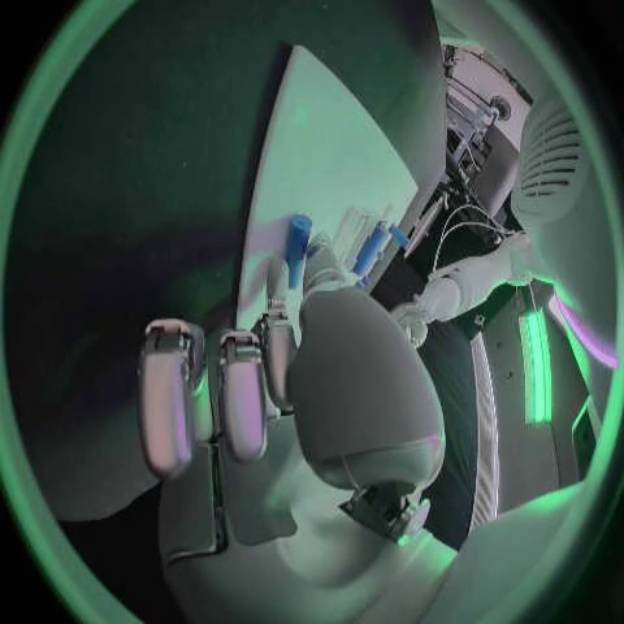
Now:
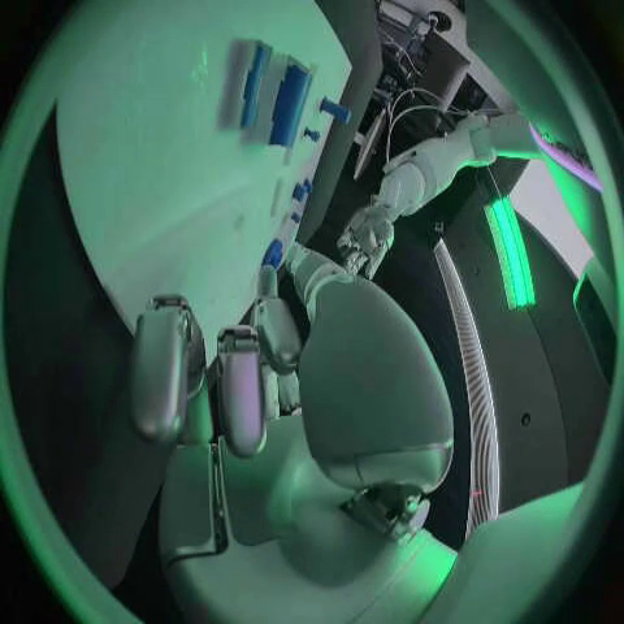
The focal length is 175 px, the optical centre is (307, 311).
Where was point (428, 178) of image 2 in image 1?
[464, 293]
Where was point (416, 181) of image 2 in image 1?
[453, 294]
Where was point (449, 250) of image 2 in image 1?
[485, 346]
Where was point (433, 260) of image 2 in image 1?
[468, 353]
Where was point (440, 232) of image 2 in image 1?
[479, 325]
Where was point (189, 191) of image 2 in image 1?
[296, 296]
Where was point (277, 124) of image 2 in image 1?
[359, 263]
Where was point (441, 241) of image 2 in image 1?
[479, 334]
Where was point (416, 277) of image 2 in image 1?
[448, 368]
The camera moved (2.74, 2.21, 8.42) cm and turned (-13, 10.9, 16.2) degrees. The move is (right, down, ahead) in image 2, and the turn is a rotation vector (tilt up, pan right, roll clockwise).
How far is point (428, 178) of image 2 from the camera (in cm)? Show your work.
Match in image 1: (464, 293)
Lens distortion: too large to triangulate
Estimated depth ≈ 31.2 cm
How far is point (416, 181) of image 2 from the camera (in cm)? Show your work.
Match in image 1: (453, 294)
Lens distortion: too large to triangulate
Estimated depth ≈ 31.2 cm
